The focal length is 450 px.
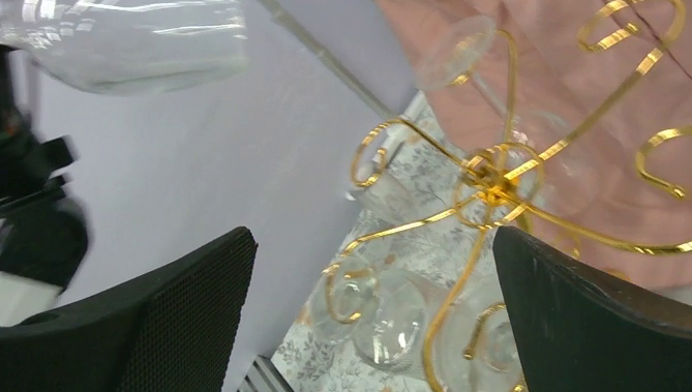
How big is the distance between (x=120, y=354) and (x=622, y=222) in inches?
20.37

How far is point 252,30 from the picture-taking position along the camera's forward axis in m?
0.776

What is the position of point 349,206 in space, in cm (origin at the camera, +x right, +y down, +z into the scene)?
(0.9, 2.1, 94.0)

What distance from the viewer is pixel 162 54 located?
0.214 meters

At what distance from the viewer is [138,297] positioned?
8.9 centimetres

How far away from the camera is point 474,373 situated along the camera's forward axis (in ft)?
0.580

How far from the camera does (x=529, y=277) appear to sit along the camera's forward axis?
116 millimetres

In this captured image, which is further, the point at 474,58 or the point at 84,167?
the point at 84,167

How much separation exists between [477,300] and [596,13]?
23.1 centimetres

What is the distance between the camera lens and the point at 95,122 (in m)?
0.689

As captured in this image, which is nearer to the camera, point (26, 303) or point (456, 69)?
point (456, 69)

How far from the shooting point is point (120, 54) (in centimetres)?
21.0

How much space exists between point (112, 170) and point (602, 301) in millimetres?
753

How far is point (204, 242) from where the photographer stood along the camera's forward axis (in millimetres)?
802

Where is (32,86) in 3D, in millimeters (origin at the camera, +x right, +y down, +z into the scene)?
(-436, -154, 645)

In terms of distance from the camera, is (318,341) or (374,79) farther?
(374,79)

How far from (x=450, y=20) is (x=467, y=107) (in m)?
0.143

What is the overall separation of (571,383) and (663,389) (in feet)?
0.105

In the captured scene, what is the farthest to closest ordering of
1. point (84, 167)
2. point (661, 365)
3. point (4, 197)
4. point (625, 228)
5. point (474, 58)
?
point (84, 167)
point (625, 228)
point (4, 197)
point (474, 58)
point (661, 365)

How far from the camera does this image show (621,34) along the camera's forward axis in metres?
0.283

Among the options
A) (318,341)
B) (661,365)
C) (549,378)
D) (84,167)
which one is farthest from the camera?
(318,341)

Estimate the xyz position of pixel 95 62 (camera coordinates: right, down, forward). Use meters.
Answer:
(-0.114, -0.061, 0.210)

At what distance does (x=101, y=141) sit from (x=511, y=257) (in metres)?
0.711
